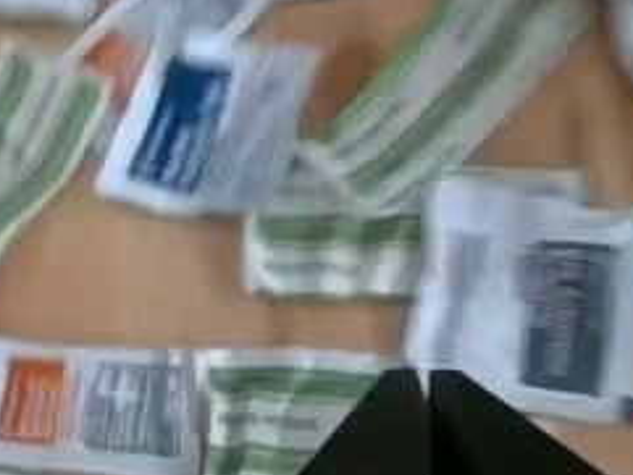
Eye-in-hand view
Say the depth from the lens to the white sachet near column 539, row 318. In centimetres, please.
About 20.1 centimetres.
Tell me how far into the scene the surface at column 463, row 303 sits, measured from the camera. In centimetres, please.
About 20.4 centimetres.
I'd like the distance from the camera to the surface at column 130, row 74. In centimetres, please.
About 23.1 centimetres.
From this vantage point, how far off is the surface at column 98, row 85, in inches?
About 9.1 inches.
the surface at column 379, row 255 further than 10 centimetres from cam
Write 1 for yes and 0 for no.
1
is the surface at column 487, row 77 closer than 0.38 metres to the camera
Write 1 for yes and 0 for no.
1
